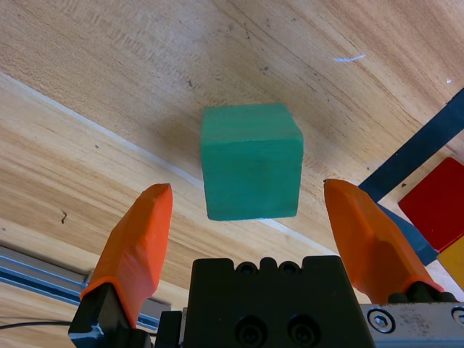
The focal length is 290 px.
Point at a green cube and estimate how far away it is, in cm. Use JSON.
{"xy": [251, 160], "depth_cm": 11.2}
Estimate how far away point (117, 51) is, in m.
0.126
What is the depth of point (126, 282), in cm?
8.7
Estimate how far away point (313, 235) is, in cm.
19.2
